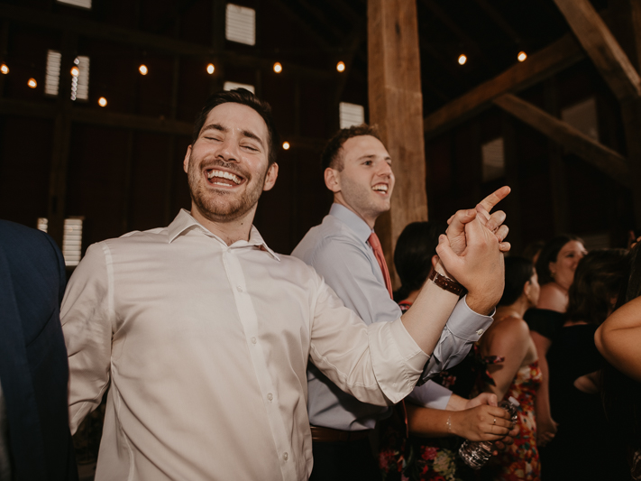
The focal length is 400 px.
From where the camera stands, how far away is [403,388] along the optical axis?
1003 millimetres

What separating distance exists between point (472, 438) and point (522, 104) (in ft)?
19.2

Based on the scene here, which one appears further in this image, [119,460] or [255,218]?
[255,218]

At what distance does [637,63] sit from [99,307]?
17.8 feet

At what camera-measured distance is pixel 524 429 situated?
1861 millimetres

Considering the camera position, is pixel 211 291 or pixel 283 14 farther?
pixel 283 14

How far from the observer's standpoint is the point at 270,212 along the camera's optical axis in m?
9.01

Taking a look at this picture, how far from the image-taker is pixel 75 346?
96 centimetres

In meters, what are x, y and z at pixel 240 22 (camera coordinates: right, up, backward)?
(-1.78, 4.87, -8.95)

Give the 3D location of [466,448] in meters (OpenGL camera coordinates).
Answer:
(0.48, -0.68, -1.29)

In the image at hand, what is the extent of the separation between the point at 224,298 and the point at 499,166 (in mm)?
8982

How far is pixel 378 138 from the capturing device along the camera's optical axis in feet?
6.43

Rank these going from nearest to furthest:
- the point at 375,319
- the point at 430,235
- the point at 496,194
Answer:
the point at 496,194 → the point at 375,319 → the point at 430,235

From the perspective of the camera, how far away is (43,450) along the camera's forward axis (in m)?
0.75

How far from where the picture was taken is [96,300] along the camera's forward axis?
990 millimetres

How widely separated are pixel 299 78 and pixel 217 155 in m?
8.88

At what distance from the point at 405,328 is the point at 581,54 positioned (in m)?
5.61

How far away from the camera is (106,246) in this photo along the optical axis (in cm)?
106

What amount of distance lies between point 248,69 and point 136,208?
384 centimetres

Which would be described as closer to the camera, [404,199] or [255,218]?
[404,199]

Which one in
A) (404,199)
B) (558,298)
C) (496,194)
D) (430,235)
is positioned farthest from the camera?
(558,298)

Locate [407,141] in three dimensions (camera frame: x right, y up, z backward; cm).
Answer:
(48, 54, -217)

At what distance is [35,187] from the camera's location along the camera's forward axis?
24.5 feet
